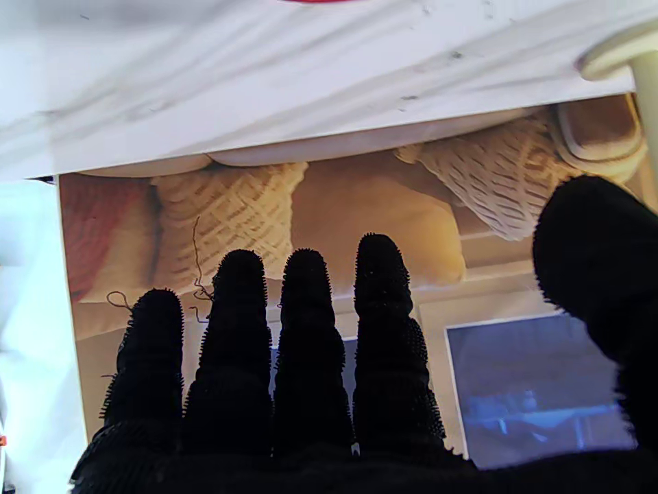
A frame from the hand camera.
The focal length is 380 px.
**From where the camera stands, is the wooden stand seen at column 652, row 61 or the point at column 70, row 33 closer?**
The point at column 70, row 33.

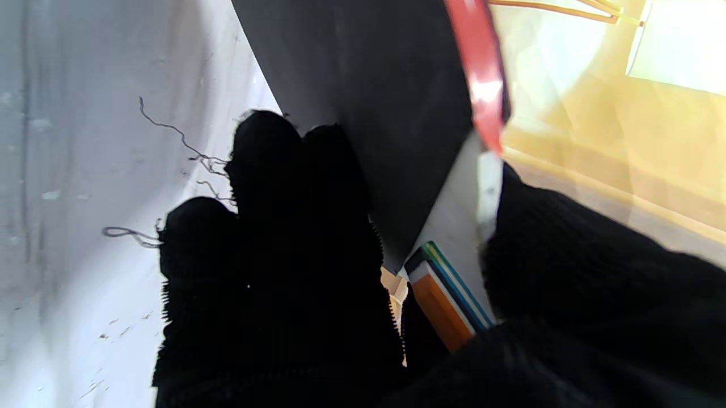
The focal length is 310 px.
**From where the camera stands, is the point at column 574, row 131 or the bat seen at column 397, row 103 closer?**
The bat seen at column 397, row 103.

